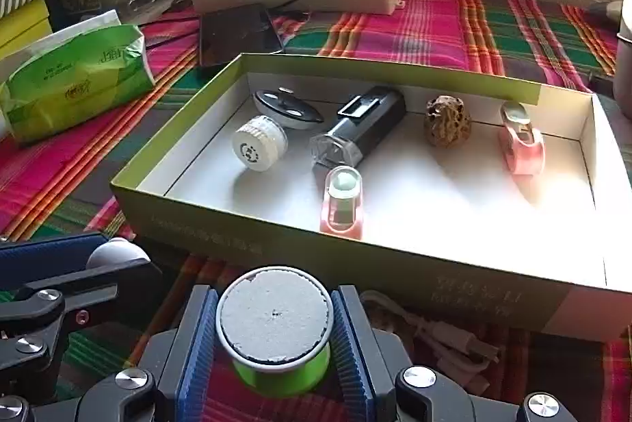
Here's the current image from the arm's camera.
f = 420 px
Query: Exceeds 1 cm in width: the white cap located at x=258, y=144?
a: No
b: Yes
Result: b
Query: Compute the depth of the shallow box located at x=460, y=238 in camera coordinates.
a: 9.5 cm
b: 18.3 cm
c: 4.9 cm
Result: b
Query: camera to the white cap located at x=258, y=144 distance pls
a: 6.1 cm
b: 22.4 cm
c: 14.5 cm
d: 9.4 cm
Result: b
